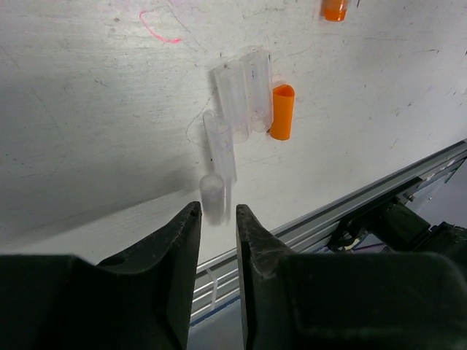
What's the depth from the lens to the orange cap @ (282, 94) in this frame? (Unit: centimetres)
I'd say 15.4 centimetres.
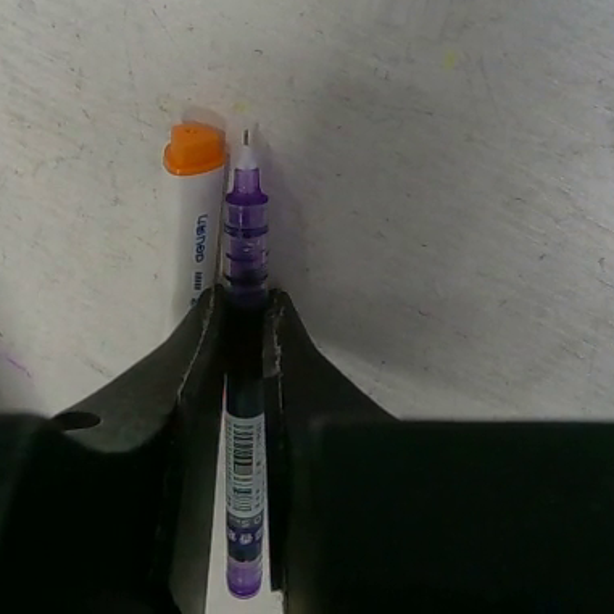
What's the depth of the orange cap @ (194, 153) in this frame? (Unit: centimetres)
I'd say 13.3 centimetres.
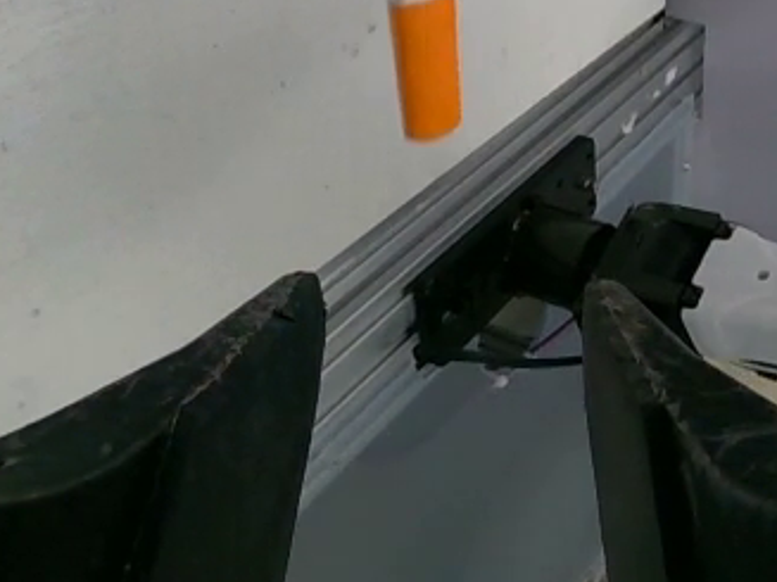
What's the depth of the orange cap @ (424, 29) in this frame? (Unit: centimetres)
I'd say 16.5 centimetres.
